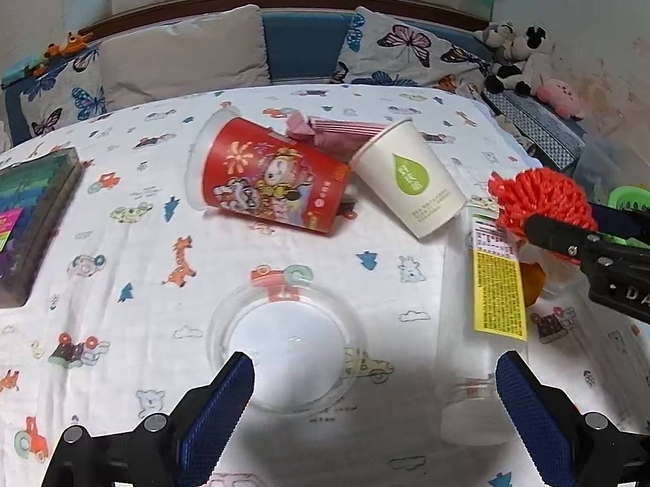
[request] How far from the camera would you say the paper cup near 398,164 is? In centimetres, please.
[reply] 23 centimetres.
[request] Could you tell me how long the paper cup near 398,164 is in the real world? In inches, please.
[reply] 3 inches.
